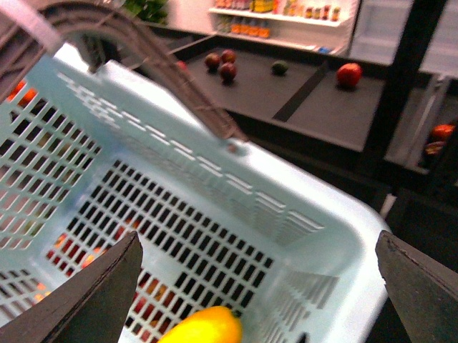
vertical offset of the mango at pixel 201,329 from the tool axis in the gripper's frame (cm)?
Answer:
down 22 cm
Which way, and how far, should the hand shift sideways to be centered on the mango at pixel 201,329 (cm)?
Answer:
left 4 cm
How much more forward travel do the fingers need to be level with the mango at pixel 201,329 (cm)?
Answer:
10 cm
